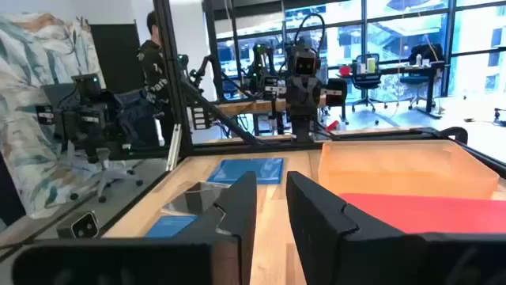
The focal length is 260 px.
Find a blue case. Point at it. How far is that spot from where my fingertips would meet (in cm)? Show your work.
Where the fingertips would meet: pixel (276, 186), depth ≈ 10.9 cm
Blue case: pixel (231, 169), depth ≈ 66.8 cm
Forward = object depth - fingertip depth = 66.8 - 10.9 = 55.9 cm
Right of the fingertips ≈ -6.4 cm
Down from the fingertips ≈ 5.1 cm
Straight-line distance = √(forward² + right² + down²) = √(55.9² + (-6.4)² + 5.1²) = 56.5 cm
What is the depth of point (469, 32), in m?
3.804
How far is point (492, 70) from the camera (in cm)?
382.5
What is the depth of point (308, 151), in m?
0.743
